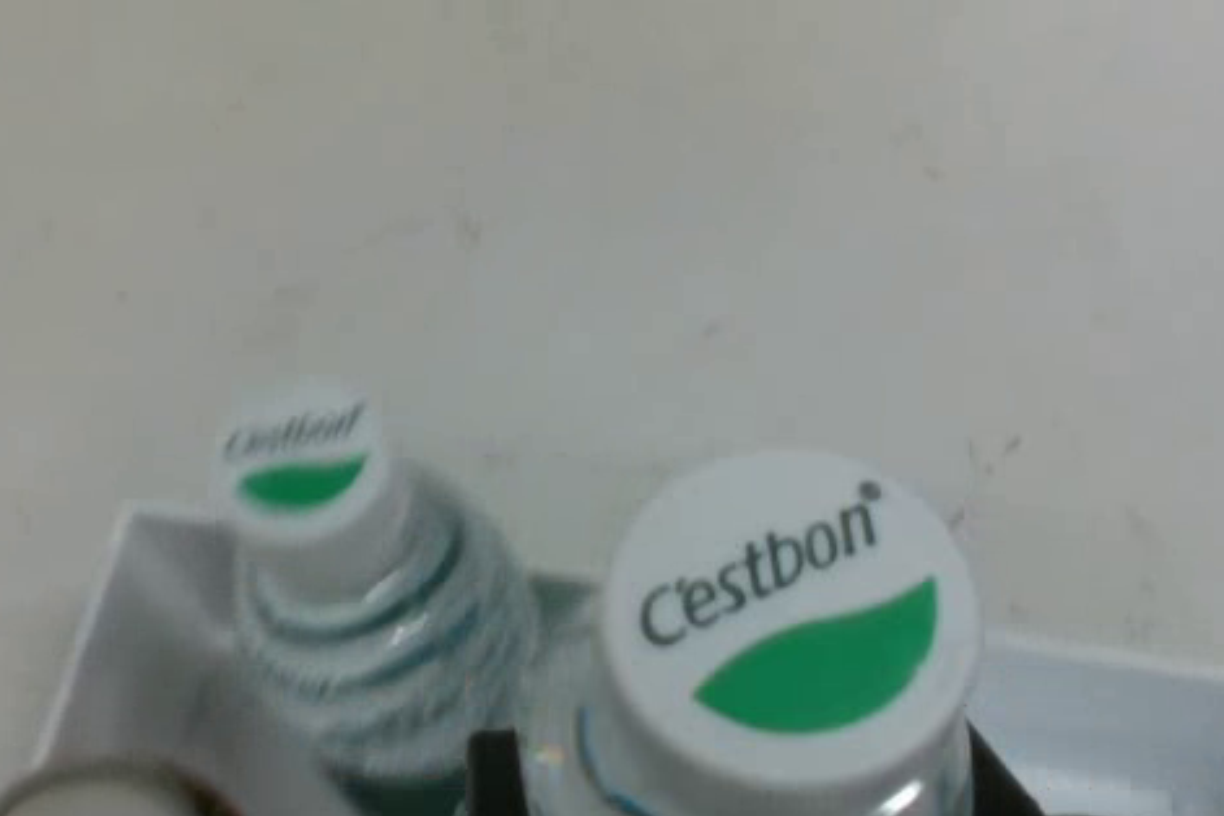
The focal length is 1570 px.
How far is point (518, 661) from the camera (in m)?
0.312
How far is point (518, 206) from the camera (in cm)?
52.4
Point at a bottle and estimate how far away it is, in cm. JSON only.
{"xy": [380, 599], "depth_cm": 28.1}
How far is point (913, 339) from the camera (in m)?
0.481
